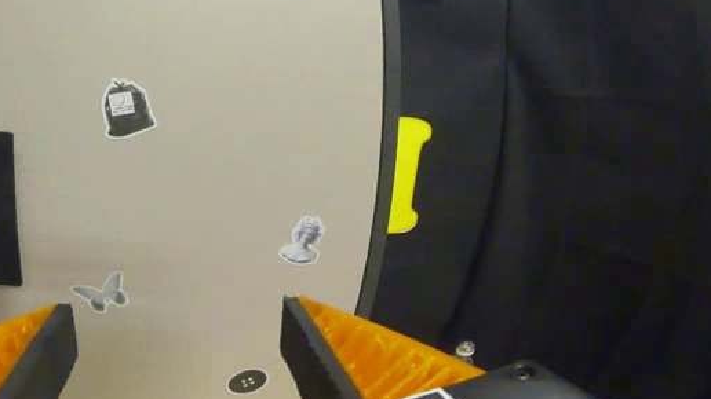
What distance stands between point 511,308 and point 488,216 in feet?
1.091

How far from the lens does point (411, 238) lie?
1.261m

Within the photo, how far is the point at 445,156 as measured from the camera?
122.7 cm

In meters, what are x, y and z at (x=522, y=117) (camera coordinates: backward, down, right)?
(-1.238, -0.234, 0.500)

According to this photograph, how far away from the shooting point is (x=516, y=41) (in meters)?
1.209

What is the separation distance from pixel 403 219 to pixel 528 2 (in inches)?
30.87

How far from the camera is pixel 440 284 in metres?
1.360

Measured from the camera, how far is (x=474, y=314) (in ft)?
4.536

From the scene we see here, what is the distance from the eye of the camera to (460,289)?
140.2cm

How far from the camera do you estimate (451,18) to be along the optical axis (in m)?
1.124

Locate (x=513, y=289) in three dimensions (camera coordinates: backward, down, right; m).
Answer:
(-1.295, 0.319, 0.496)

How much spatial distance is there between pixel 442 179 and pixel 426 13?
19.75 inches

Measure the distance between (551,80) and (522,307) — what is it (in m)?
0.716

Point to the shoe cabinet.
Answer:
(183, 141)

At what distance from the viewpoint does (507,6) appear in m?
1.193
